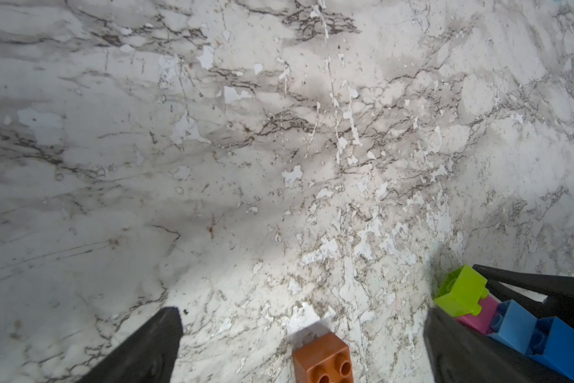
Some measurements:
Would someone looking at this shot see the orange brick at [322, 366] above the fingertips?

No.

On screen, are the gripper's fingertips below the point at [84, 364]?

No.

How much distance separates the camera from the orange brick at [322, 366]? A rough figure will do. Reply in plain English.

Maybe 15 cm.

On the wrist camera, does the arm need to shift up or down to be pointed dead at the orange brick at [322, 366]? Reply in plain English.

Shift down, then it points at the orange brick at [322, 366].

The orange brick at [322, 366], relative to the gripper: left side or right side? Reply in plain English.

Right.

